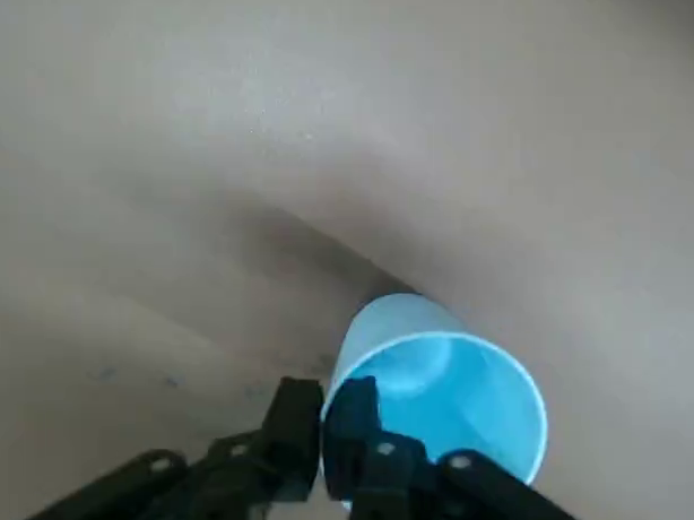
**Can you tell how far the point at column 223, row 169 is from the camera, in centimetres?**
20.1 centimetres.

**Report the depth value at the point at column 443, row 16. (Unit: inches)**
7.5 inches.

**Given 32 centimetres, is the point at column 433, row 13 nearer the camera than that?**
Yes.

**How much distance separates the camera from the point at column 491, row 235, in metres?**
0.212 metres.

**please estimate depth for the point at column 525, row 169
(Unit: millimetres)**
206 millimetres.

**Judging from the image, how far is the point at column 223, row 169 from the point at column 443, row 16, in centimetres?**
11.9 centimetres.

